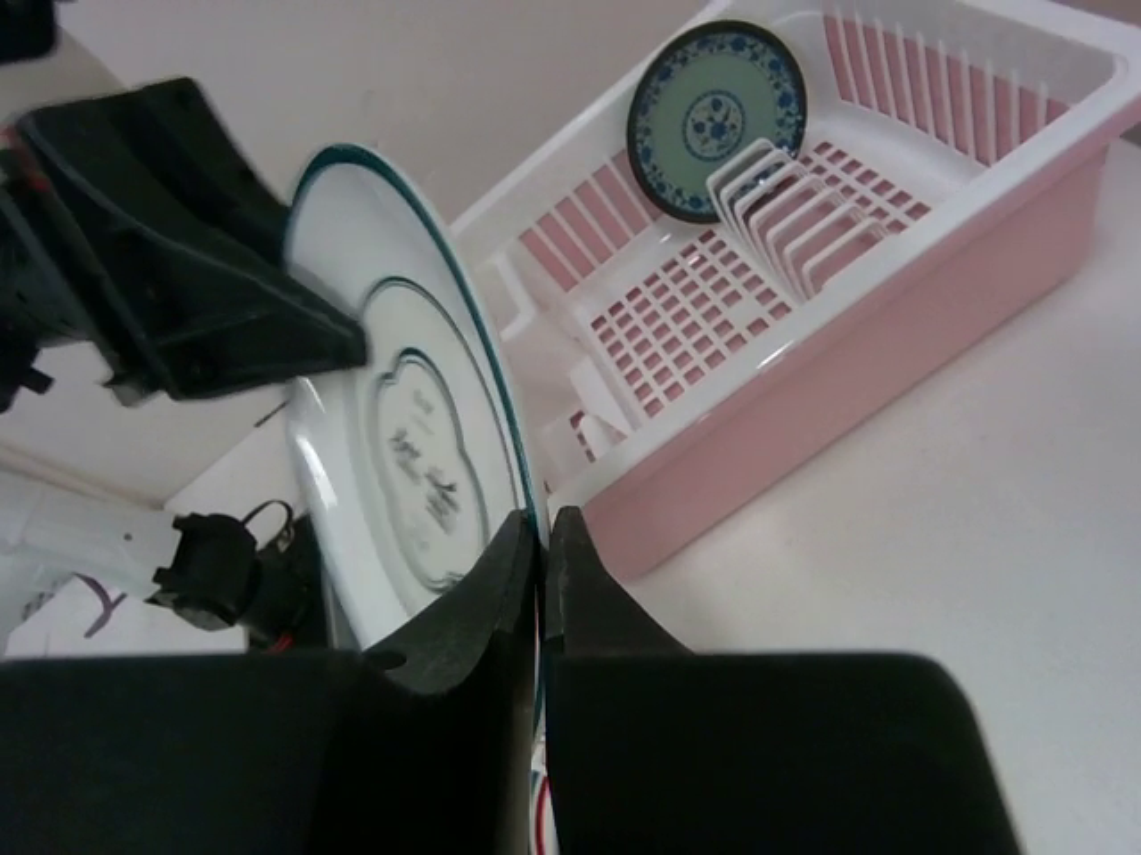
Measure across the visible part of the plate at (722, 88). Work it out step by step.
Real size ≈ 14.6 cm
Edge pixels: (637, 177), (788, 53)
Size in the image = √((788 − 637)² + (177 − 53)²) = 195 px
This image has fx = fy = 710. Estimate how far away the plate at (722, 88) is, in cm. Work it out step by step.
Depth = focal length × real size ÷ size in the image = 710 × 14.6 ÷ 195 = 53.2 cm
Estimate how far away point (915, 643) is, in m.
0.388
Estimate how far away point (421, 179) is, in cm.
74.1
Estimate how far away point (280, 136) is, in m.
0.667
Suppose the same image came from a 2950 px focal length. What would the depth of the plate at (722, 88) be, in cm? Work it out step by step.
Depth = focal length × real size ÷ size in the image = 2950 × 14.6 ÷ 195 = 220.9 cm
